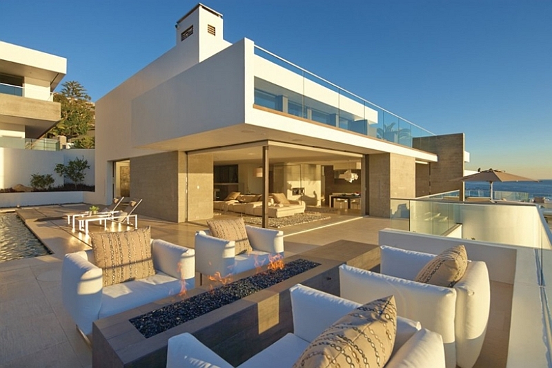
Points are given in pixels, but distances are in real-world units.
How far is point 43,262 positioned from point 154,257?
3.21 m

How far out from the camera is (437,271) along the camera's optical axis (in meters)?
2.11

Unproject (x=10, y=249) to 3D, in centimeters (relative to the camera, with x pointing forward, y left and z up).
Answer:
(593, 599, -148)

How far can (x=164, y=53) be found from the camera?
10953mm

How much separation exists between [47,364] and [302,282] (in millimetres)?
2204

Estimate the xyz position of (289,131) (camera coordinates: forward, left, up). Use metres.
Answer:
(6.19, -0.32, 1.23)

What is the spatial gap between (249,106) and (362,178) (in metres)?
7.58

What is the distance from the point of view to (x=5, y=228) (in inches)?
333

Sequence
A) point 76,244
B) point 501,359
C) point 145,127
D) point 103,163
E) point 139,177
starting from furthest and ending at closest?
1. point 103,163
2. point 139,177
3. point 145,127
4. point 76,244
5. point 501,359

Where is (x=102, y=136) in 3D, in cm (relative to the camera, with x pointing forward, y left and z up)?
(1528, 1007, 276)

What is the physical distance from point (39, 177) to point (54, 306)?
1718 cm

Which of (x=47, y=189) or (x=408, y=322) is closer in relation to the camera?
(x=408, y=322)

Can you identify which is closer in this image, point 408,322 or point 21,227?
point 408,322

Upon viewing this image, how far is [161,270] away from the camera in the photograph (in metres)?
3.20

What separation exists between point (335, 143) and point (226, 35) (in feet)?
22.1

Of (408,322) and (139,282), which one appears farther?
(139,282)

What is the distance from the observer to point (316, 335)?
163 centimetres

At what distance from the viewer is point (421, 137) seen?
13836mm

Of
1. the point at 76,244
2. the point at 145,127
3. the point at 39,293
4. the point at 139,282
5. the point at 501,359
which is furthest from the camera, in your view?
the point at 145,127

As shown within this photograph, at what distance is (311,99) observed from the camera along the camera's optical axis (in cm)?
674

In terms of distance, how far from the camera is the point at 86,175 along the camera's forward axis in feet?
59.3

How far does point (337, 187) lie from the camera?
18.0m

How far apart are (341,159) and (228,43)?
710 cm
